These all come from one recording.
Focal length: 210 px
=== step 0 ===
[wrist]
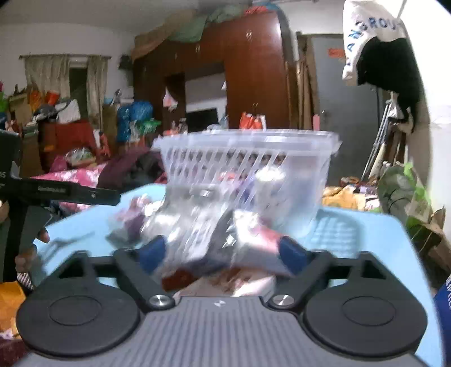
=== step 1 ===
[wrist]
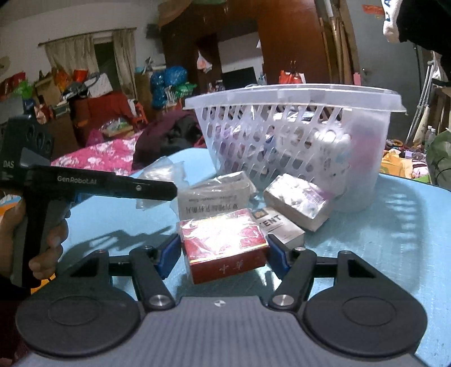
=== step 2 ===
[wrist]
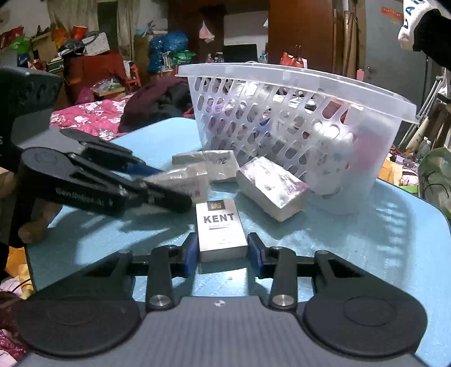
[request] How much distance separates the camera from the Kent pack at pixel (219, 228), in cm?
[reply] 14
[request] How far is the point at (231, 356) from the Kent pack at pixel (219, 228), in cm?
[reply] 11
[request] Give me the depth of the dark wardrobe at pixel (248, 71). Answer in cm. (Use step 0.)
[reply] 223
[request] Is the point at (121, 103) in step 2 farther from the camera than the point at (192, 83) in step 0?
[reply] no
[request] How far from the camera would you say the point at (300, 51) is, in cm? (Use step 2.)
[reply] 180
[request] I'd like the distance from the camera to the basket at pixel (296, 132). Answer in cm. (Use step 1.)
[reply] 20
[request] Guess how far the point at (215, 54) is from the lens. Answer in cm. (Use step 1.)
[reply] 298
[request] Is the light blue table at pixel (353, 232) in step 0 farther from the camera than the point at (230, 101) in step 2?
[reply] yes
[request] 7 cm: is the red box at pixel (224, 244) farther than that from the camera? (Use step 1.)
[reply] yes
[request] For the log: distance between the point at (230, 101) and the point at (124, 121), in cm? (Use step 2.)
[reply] 112
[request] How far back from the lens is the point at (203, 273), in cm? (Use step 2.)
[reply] 14
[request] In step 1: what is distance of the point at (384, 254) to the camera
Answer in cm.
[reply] 14
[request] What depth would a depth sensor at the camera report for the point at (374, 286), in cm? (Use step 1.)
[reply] 5
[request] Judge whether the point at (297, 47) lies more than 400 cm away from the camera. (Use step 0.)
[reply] no
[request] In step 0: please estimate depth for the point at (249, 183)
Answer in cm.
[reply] 26
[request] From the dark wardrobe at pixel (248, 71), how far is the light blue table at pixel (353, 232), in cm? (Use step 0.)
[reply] 246
